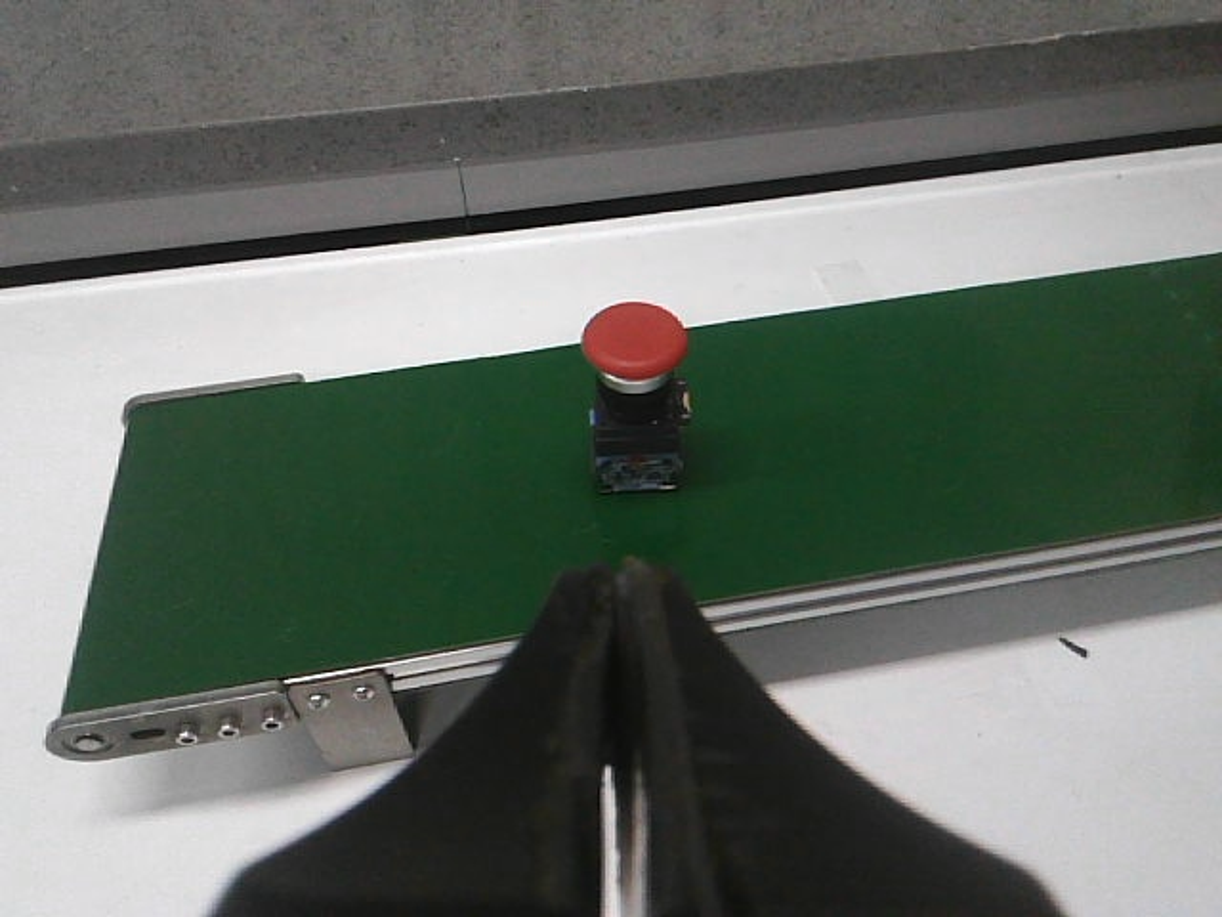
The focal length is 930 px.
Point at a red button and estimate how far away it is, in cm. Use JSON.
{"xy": [634, 342], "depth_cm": 32.0}
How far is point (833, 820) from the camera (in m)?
0.07
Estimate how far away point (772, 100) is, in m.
0.57
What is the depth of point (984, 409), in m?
0.40
